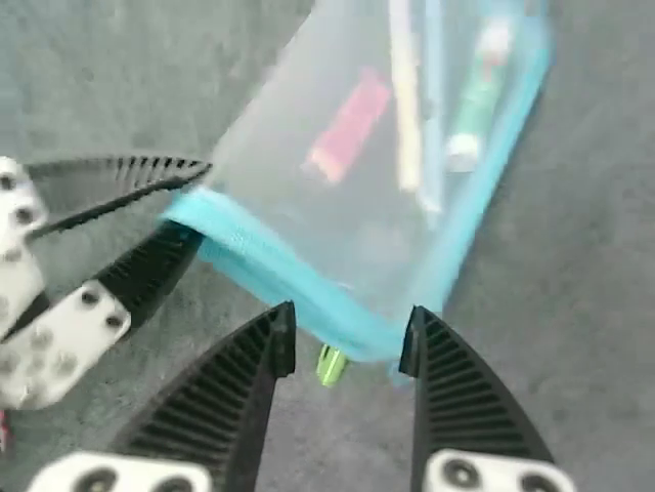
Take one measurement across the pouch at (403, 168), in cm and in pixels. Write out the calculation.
Physical size: about 14.7 cm
Edge pixels: (270, 72), (479, 224)
Size in pixels = sqrt((479 - 270)^2 + (224 - 72)^2) = 258 px
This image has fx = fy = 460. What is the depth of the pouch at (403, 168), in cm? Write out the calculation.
Depth = focal length * physical size / size in pixels = 460 * 14.7 / 258 = 26.2 cm
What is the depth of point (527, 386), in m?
0.29
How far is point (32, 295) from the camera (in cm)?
13.3
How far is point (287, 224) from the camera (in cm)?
24.6
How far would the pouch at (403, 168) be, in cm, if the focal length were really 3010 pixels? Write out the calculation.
Depth = focal length * physical size / size in pixels = 3010 * 14.7 / 258 = 171.5 cm
